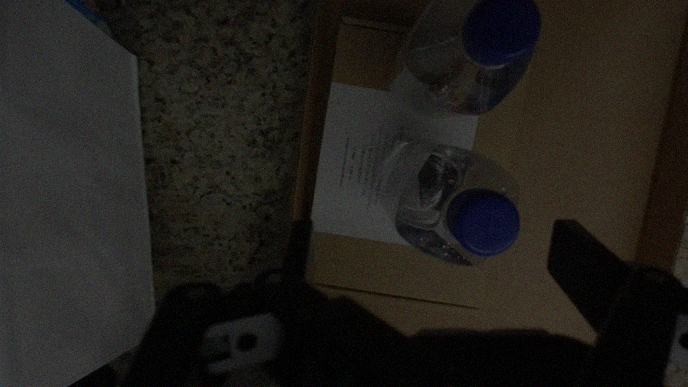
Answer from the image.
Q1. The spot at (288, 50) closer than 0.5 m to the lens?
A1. Yes.

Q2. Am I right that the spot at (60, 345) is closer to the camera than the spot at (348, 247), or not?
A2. Yes.

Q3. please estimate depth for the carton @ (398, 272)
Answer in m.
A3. 0.383

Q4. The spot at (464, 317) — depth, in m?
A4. 0.401

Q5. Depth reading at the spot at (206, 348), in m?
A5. 0.097

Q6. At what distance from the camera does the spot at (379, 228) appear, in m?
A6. 0.378

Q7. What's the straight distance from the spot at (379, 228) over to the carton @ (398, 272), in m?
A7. 0.043

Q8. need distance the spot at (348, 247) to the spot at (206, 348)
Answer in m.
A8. 0.286

